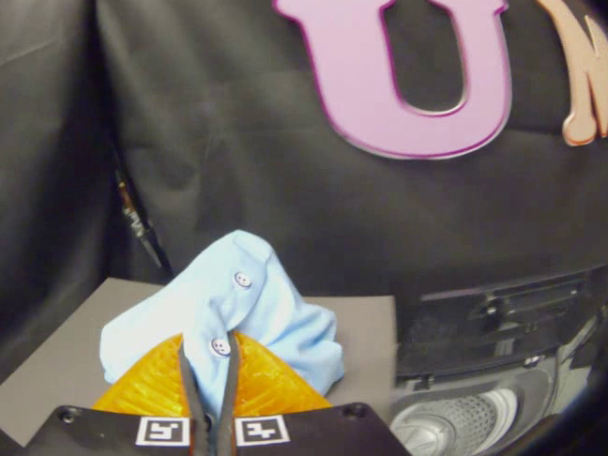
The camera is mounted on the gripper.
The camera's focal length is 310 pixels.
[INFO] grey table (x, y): (51,378)
